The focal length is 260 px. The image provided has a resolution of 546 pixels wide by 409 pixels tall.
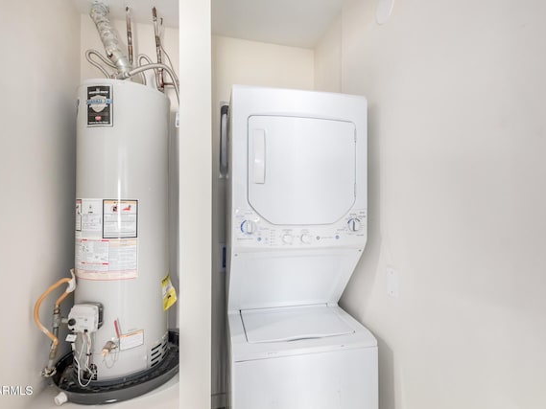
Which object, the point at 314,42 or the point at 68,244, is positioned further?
the point at 314,42

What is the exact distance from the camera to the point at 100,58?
158cm

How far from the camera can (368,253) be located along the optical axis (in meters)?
1.50

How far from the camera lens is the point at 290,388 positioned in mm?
1138

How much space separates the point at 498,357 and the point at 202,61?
1.40 m

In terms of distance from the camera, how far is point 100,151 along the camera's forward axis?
115 centimetres

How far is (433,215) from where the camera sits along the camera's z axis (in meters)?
1.09

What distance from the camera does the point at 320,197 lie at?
1306 mm

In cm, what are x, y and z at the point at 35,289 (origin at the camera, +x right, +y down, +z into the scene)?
(-100, 36, 107)

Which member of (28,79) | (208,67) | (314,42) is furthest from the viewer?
(314,42)

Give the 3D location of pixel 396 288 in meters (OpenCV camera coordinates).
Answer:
(0.61, 0.42, 1.27)

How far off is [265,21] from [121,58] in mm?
1011

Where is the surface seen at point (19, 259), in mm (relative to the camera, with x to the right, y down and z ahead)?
(-985, 213, 994)

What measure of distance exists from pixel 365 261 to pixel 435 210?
1.88 feet

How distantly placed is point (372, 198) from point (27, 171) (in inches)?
64.6

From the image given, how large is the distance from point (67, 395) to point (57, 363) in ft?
0.91

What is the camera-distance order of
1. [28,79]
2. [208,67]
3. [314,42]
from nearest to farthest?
[208,67]
[28,79]
[314,42]

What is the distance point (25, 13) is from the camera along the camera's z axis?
3.48ft

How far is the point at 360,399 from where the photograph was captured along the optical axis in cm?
120

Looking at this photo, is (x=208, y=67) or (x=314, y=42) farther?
(x=314, y=42)

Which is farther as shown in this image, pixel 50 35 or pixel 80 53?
pixel 80 53

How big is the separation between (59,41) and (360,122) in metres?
1.63

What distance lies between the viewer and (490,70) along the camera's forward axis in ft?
2.85
